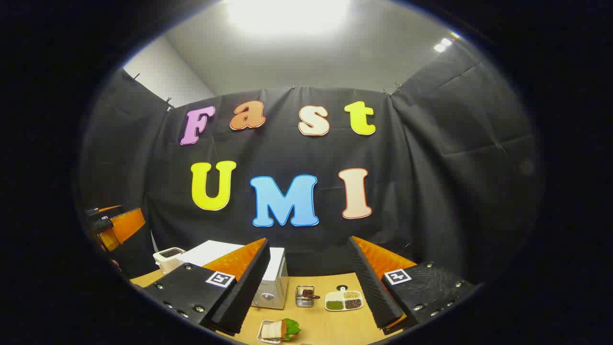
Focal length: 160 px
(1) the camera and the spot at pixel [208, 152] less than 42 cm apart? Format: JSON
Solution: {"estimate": false}
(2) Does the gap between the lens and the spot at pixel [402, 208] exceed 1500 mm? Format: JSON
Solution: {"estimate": false}
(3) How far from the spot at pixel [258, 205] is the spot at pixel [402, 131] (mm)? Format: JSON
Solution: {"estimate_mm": 990}
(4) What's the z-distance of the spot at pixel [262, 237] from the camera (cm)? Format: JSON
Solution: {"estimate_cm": 72.6}
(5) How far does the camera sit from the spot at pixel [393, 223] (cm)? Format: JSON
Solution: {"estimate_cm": 73.2}
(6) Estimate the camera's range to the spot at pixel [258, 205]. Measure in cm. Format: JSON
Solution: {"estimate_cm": 75.4}
